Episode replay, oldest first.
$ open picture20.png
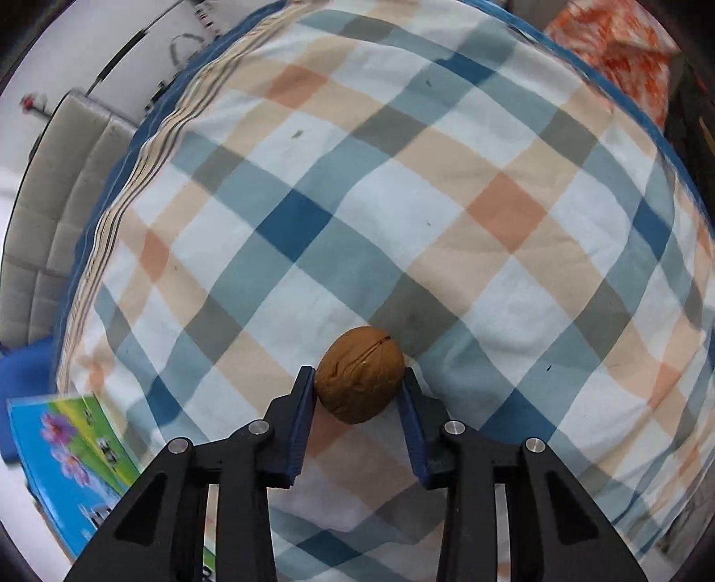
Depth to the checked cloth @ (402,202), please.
12.4 centimetres
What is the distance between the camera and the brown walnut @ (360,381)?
9.6 centimetres
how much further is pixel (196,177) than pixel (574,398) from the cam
4.9 centimetres
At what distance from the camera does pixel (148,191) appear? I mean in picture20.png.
15.6 centimetres
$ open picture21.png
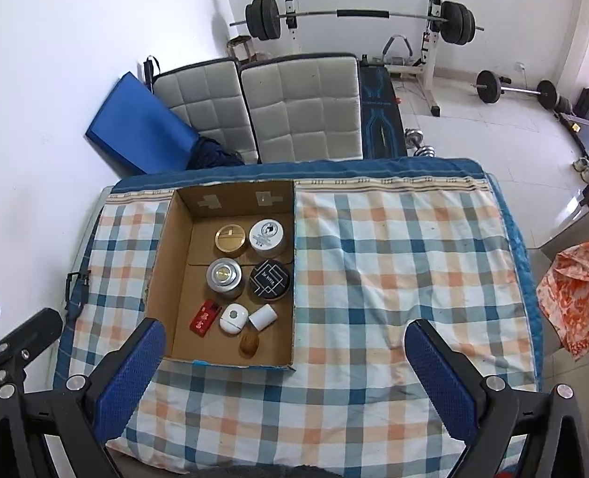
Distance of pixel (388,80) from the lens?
174.8 centimetres
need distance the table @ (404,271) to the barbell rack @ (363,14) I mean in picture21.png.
176.9 centimetres
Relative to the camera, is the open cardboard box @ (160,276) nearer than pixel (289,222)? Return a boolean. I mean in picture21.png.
True
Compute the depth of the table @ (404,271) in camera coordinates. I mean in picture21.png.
53.9 centimetres
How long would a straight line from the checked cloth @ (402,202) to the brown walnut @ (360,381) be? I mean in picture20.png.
8.3 centimetres
